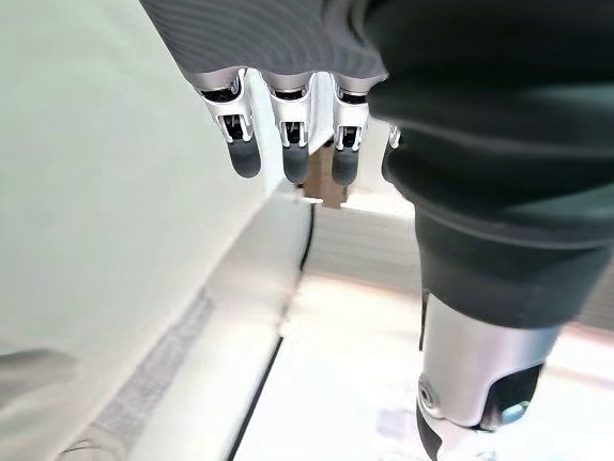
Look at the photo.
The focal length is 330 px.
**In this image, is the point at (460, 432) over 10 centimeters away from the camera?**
No

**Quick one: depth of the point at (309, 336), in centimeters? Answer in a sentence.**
The point at (309, 336) lies at roughly 239.1 centimeters from the camera.

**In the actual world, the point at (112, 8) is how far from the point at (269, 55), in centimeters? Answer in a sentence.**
The estimated distance from the point at (269, 55) to the point at (112, 8) is 34.5 centimeters.

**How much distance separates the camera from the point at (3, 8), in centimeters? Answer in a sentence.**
In this image, the depth of the point at (3, 8) is roughly 25.8 centimeters.

